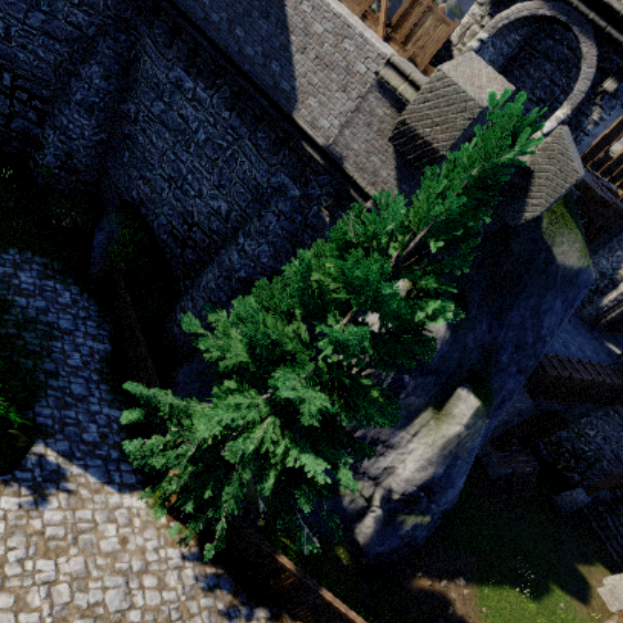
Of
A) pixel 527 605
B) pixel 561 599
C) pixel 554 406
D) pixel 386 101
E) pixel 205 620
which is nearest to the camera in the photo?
pixel 205 620

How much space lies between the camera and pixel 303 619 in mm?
11326

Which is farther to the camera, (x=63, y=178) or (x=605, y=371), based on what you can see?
(x=605, y=371)

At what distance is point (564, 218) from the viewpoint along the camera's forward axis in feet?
51.4

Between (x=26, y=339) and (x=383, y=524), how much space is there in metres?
12.0

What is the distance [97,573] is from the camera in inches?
344

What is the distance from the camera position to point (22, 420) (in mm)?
9792

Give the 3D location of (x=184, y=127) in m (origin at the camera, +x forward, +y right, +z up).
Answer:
(16.17, -4.24, 5.91)

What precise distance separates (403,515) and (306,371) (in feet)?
28.2

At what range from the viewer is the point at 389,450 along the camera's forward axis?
48.8 ft

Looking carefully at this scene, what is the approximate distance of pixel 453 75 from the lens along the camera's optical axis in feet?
36.6

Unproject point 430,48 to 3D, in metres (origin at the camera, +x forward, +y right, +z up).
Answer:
(15.40, 3.33, 7.55)

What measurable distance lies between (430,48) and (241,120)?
587 centimetres

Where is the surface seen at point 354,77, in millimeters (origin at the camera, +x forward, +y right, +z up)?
(12652, 942, 5632)

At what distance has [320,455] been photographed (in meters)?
9.28

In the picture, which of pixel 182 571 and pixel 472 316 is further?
pixel 472 316

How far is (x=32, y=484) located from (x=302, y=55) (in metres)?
12.0

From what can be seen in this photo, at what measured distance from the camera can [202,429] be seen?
8.75 meters

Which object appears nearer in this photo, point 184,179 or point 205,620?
point 205,620

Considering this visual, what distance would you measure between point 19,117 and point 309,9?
11654 millimetres

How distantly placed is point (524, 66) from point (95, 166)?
15589 millimetres

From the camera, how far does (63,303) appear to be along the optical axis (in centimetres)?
1483

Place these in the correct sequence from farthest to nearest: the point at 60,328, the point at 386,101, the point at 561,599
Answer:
1. the point at 561,599
2. the point at 60,328
3. the point at 386,101
